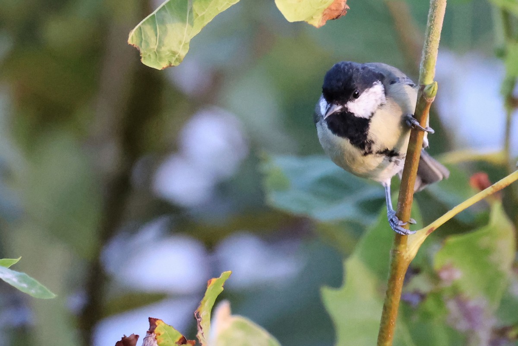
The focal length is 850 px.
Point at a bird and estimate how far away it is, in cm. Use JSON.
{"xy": [372, 126], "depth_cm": 38.3}
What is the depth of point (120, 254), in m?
0.558
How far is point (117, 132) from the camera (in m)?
0.547
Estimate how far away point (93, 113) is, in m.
0.561
